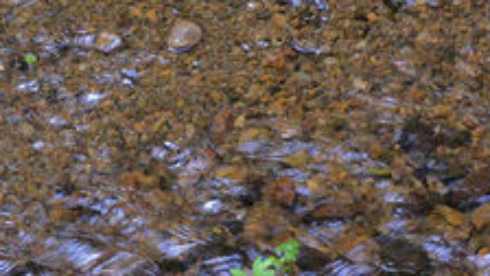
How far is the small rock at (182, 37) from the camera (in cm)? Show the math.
Opposite edges: (167, 36), (202, 35)
Actual span ≈ 14.5 cm
Apparent span = sqrt((202 - 167)^2 + (36 - 35)^2) = 35 px
Focal length ≈ 950 px
Depth = focal length * actual span / apparent span = 950 * 14.5 / 35 = 393.6 cm
